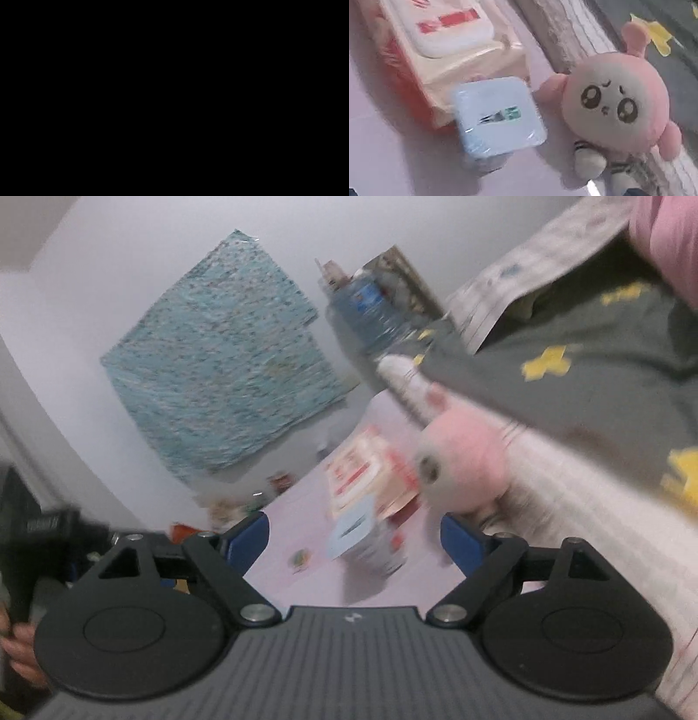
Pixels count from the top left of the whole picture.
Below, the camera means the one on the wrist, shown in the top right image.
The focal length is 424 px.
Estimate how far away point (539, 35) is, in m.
0.43
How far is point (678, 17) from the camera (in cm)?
54.2
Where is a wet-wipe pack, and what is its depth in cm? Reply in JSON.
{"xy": [433, 27], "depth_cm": 34.6}
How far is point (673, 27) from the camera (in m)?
0.52
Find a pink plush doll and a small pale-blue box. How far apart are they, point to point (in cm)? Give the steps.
Pink plush doll: pixel (616, 106), depth ≈ 32.5 cm
Small pale-blue box: pixel (499, 124), depth ≈ 30.5 cm
Gap in the image plane ≈ 9.4 cm
Depth gap = 32.5 - 30.5 = 2.0 cm
Distance = sqrt(gap in the image plane^2 + depth gap^2) = sqrt(9.4^2 + 2.0^2) = 9.6 cm
